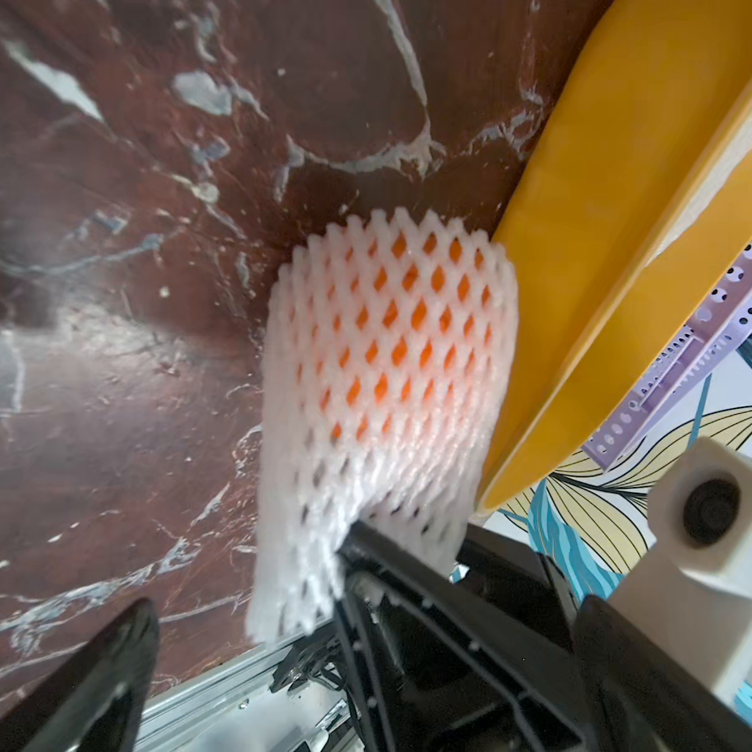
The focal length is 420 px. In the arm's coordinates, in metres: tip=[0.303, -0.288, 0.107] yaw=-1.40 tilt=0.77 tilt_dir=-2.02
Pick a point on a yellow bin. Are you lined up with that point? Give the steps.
Yellow bin: pixel (612, 262)
Spot straight below the gripper: (200, 367)
Offset right in the image ≈ 0.130 m
Offset up in the image ≈ 0.015 m
Image right, in the arm's axes = (cos(yaw), sin(yaw)) = (cos(-1.40), sin(-1.40)) = (0.170, -0.985)
Image up, in the arm's axes = (-sin(yaw), cos(yaw)) = (0.985, 0.170)
Move = offset right * image right + offset up * image up = 0.130 * (0.170, -0.985) + 0.015 * (0.985, 0.170) = (0.037, -0.126) m
New position = tip + move = (0.303, -0.288) + (0.037, -0.126) = (0.340, -0.414) m
Length of the move = sqrt(0.037^2 + (-0.126)^2) = 0.131 m
Lined up (within 0.02 m)? 0.131 >= 0.02, so no
